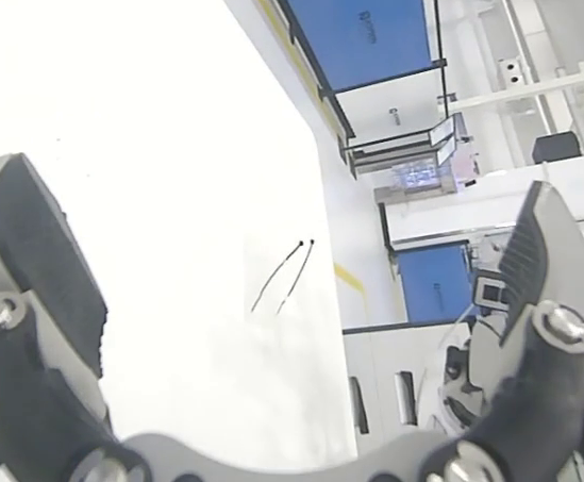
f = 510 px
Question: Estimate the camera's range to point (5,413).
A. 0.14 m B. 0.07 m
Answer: B

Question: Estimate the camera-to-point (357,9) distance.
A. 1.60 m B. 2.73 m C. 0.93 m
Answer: B

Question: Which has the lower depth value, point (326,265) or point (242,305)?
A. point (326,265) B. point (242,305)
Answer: B

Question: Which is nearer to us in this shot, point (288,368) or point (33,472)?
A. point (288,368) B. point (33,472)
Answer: B

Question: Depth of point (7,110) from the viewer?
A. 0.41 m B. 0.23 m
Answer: B

